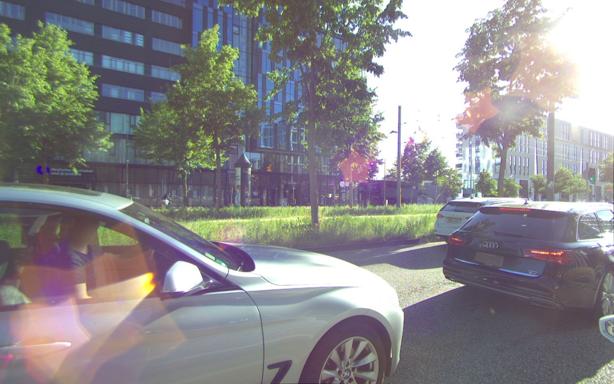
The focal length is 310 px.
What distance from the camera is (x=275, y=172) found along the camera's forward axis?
47.9m

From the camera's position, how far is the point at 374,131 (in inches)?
909

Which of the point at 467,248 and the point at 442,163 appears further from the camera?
the point at 442,163

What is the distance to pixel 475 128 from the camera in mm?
13763

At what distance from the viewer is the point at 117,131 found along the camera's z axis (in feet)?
124

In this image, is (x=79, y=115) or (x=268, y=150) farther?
(x=268, y=150)

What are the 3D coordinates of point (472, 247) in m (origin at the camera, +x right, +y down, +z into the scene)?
(2.22, 0.70, 4.29)

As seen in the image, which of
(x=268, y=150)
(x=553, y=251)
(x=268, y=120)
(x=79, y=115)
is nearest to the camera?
(x=553, y=251)

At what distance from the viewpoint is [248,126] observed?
1901cm

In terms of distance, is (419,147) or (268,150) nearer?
(419,147)

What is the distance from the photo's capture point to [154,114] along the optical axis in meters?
27.1

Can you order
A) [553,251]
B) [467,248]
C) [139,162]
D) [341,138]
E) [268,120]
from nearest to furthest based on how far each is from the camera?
1. [553,251]
2. [467,248]
3. [268,120]
4. [341,138]
5. [139,162]

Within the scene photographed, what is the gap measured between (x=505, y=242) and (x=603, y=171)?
66699 millimetres

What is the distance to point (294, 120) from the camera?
874 cm

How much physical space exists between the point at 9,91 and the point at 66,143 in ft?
36.3

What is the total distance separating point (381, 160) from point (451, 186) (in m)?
16.7

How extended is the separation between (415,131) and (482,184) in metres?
18.3

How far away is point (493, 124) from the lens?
13.0 metres

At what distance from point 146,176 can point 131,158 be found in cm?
268

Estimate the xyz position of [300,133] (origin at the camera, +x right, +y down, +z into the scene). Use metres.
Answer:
(-0.25, -1.71, 9.19)

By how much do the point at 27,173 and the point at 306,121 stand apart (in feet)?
144

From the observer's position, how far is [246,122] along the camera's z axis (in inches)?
757

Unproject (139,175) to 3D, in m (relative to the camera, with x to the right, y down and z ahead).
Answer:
(-21.11, -2.28, 39.13)
